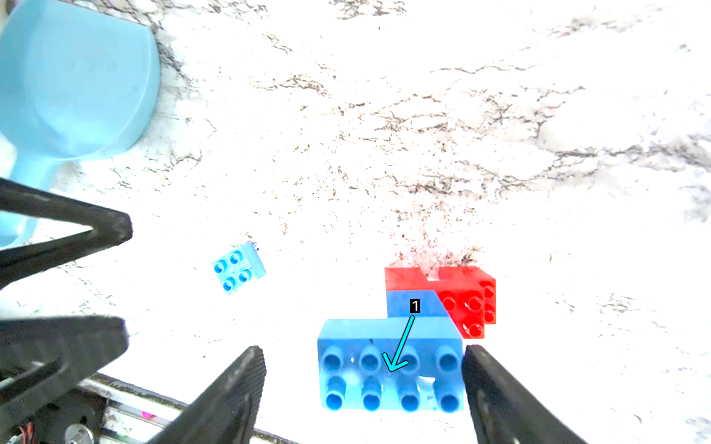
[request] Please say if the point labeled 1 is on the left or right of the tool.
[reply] Right
